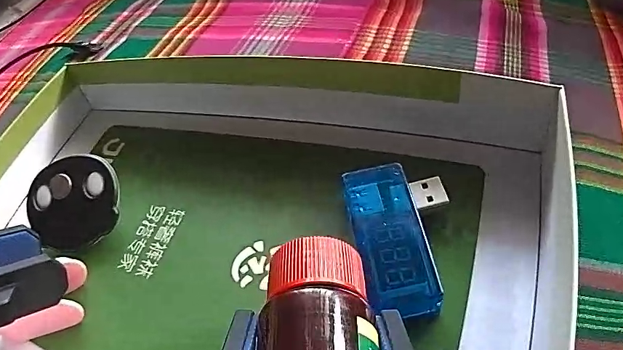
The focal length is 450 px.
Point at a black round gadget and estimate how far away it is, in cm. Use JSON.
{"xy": [74, 198], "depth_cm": 16.6}
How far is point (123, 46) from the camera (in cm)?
27.8
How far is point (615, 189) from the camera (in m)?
0.150
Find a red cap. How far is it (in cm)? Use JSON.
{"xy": [308, 261], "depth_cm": 11.6}
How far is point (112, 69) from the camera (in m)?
0.203
